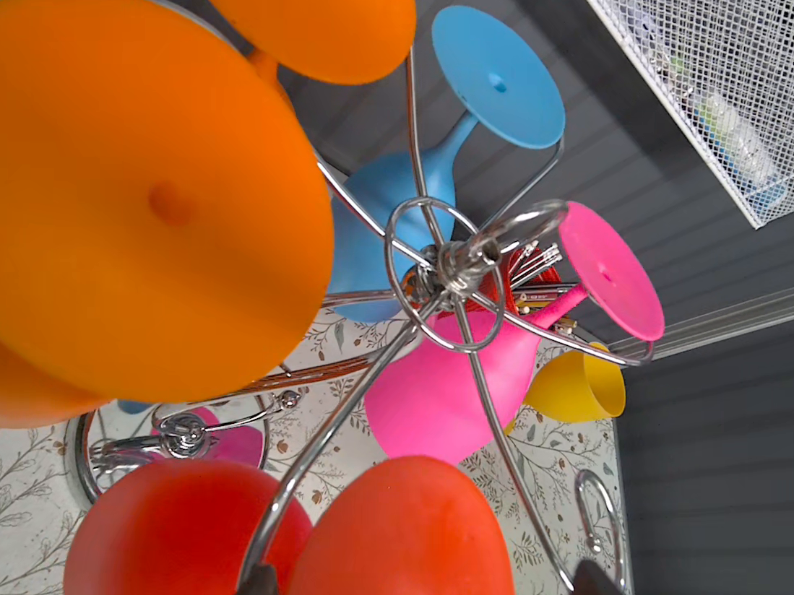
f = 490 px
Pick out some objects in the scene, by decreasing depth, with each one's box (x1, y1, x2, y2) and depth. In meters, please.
- yellow cup: [525, 351, 626, 423], 0.545 m
- blue plastic wine glass: [329, 6, 566, 323], 0.229 m

